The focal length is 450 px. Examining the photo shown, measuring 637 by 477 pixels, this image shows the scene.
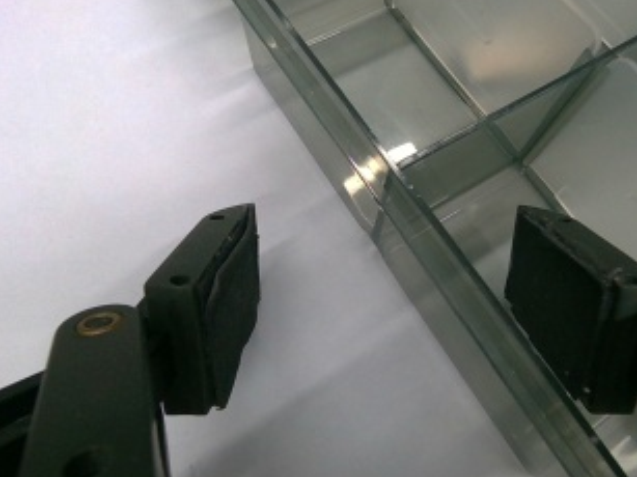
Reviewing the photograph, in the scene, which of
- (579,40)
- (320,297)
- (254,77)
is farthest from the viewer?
(254,77)

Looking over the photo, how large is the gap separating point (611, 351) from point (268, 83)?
0.329 feet

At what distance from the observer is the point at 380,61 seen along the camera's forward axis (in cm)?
12.9

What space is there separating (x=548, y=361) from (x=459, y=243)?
3.9 centimetres

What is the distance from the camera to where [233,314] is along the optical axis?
0.256 ft

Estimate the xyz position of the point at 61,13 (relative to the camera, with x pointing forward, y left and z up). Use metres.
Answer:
(0.138, 0.075, 0.066)

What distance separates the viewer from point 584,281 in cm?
6.5

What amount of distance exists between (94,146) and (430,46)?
0.316 feet

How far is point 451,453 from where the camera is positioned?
0.09 meters

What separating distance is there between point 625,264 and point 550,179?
0.165ft

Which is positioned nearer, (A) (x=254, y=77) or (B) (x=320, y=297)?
(B) (x=320, y=297)

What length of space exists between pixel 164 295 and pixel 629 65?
88 mm

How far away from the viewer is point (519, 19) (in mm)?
93

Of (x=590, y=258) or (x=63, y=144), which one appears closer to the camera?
(x=590, y=258)

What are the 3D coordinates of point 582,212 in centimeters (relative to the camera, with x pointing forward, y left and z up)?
(10.5, -6.5, 0.6)

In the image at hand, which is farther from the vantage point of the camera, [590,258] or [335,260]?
[335,260]

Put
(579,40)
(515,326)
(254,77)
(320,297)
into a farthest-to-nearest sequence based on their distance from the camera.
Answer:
(254,77) > (320,297) > (579,40) > (515,326)

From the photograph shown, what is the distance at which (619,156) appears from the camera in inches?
3.40

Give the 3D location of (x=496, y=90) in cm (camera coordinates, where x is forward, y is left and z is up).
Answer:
(11.1, -4.6, 3.8)

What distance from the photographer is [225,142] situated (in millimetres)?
122

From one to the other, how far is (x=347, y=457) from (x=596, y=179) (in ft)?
0.27

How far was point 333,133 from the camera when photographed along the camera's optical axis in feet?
0.27

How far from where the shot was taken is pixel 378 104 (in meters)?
0.12
